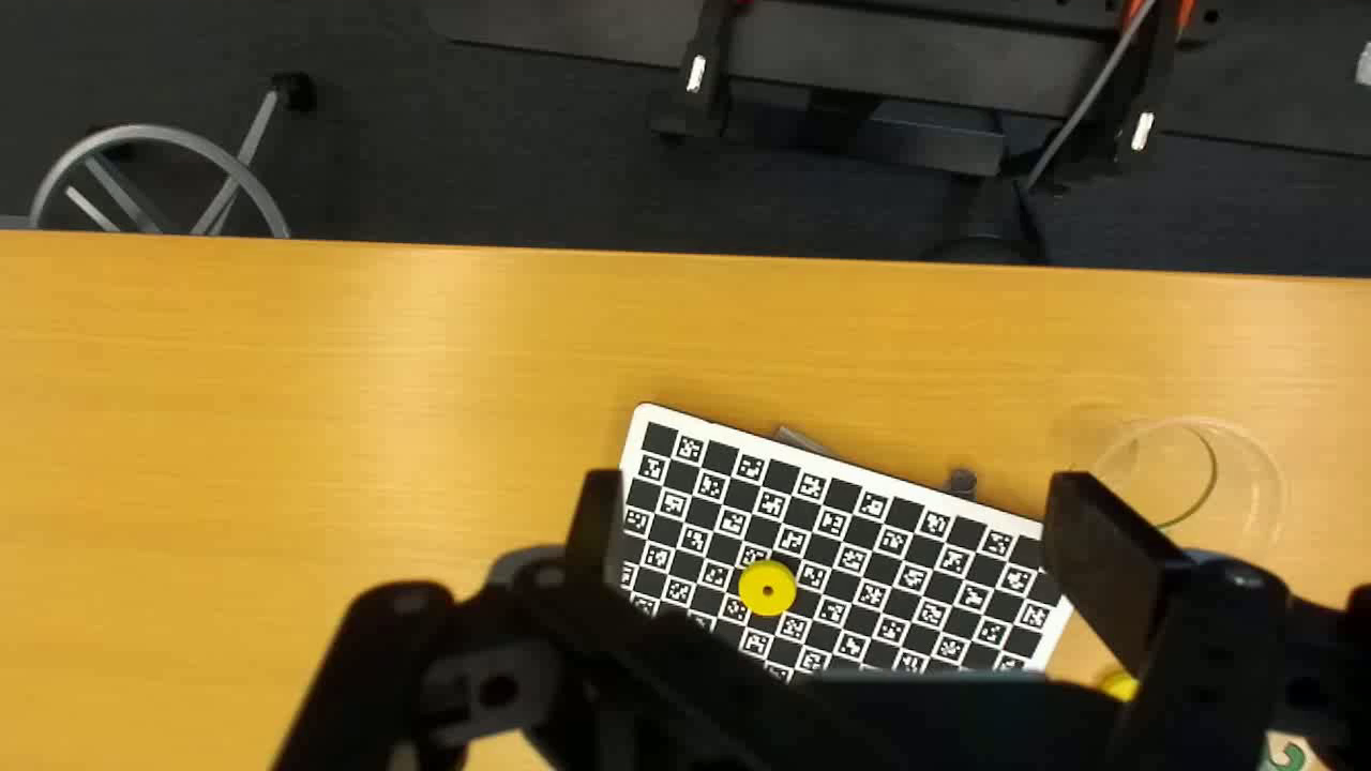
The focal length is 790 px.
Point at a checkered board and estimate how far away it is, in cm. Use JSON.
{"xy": [909, 580], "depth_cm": 50.4}
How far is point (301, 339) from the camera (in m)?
0.53
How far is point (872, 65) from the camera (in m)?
0.44
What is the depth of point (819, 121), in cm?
136.6
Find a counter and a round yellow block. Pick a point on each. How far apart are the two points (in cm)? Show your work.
Counter: pixel (267, 450), depth ≈ 55.3 cm
Round yellow block: pixel (766, 587), depth ≈ 51.1 cm
Offset across the image ≈ 35.7 cm
Depth offset = 55.3 − 51.1 = 4.2 cm
Total distance = √(offset across the image² + depth offset²) = √(35.7² + 4.2²) = 35.9 cm
